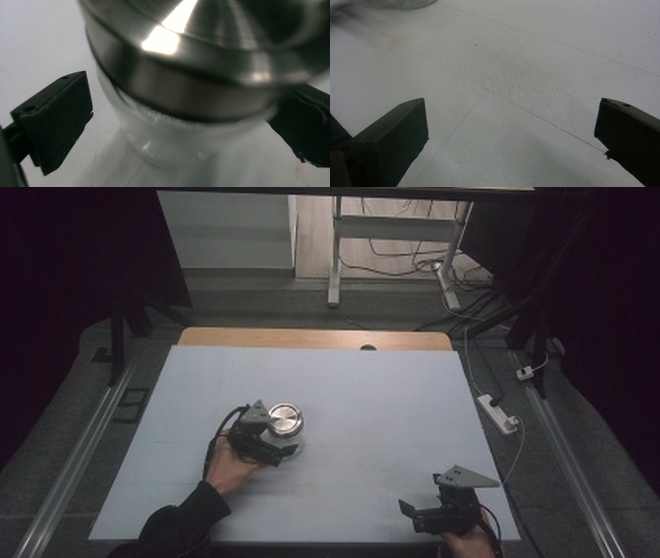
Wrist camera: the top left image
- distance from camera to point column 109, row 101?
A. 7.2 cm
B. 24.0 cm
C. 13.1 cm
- C. 13.1 cm
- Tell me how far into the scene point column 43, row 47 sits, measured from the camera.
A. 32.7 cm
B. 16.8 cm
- B. 16.8 cm
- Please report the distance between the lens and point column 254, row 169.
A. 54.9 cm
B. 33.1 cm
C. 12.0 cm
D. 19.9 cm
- C. 12.0 cm
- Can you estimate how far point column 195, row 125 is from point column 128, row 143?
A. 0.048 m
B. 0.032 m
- A. 0.048 m
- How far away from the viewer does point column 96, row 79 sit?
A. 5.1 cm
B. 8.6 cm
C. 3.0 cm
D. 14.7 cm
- D. 14.7 cm
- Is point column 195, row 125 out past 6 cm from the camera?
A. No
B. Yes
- B. Yes
